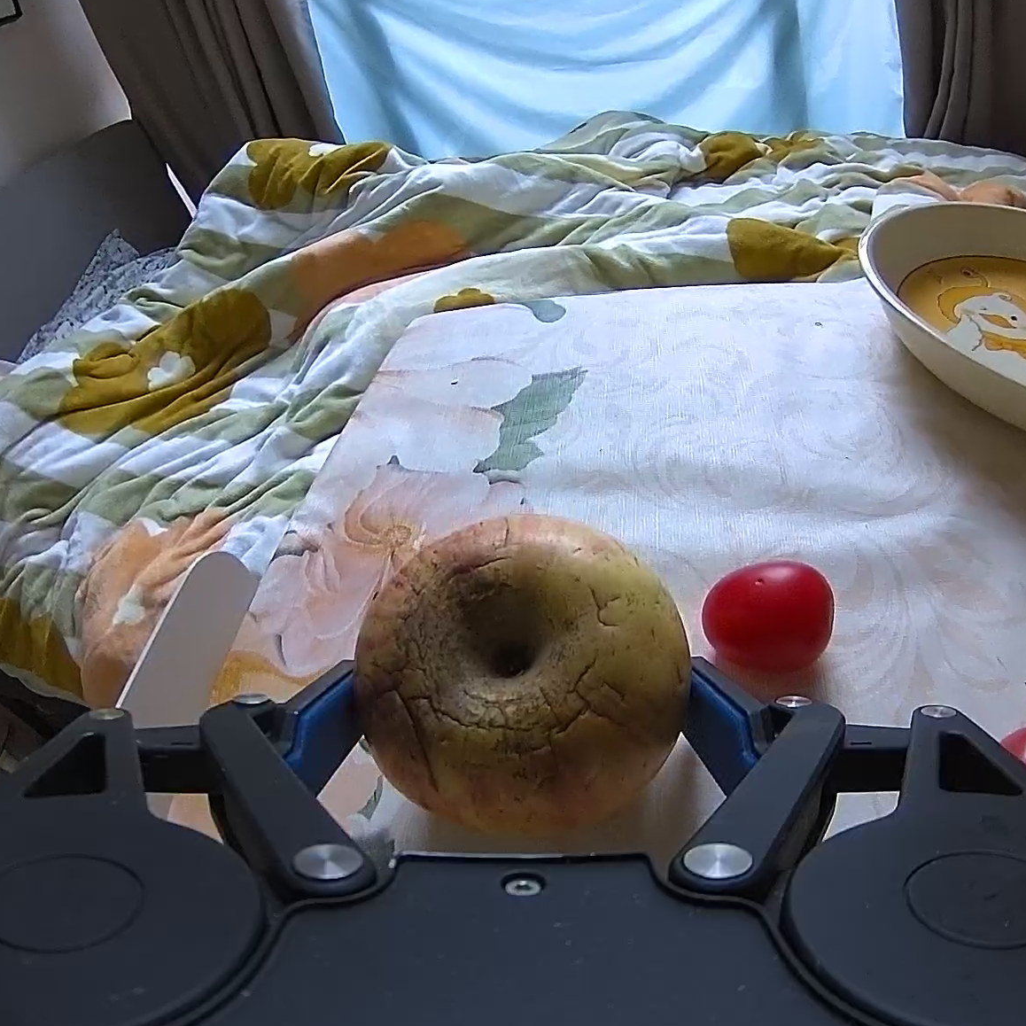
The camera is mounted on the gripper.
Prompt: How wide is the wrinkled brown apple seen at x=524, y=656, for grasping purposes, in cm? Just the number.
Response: 6.3

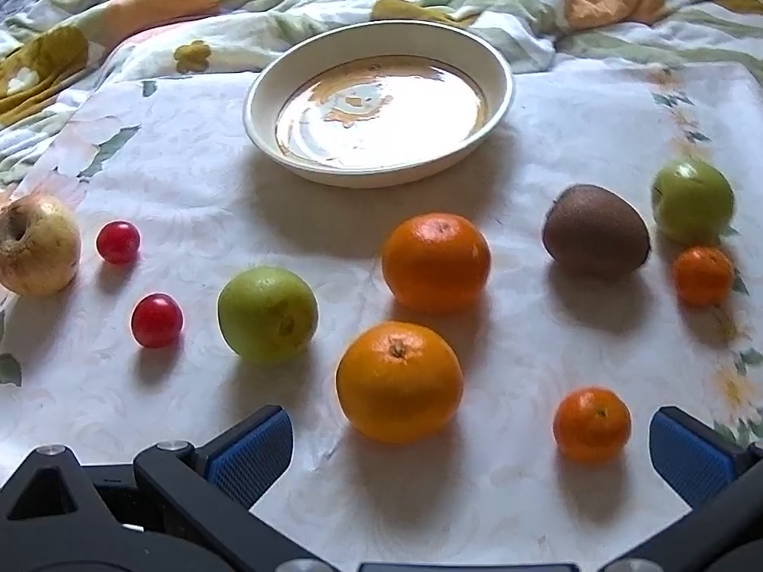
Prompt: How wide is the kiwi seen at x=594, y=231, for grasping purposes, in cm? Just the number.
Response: 6.1

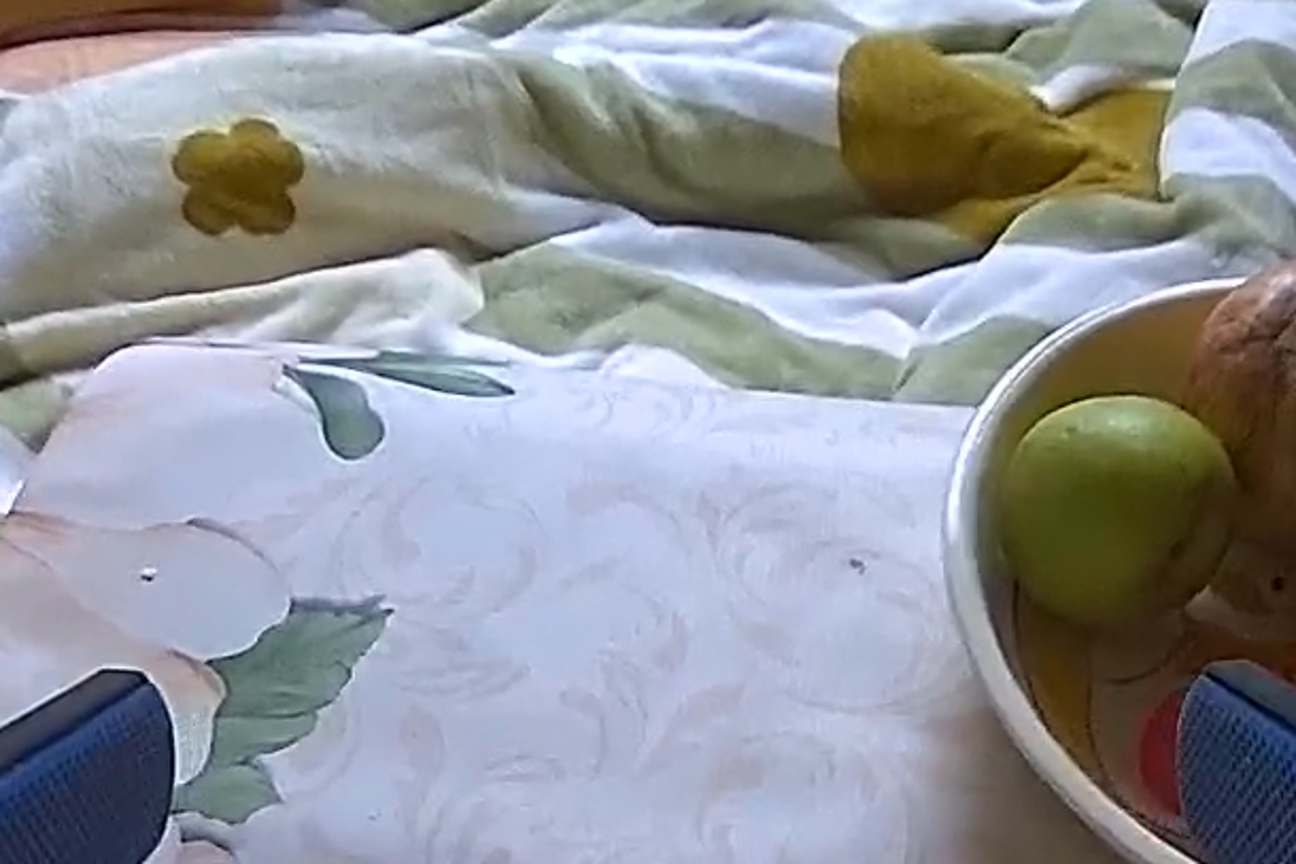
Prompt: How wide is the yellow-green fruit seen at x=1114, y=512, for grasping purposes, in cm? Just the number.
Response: 5.3

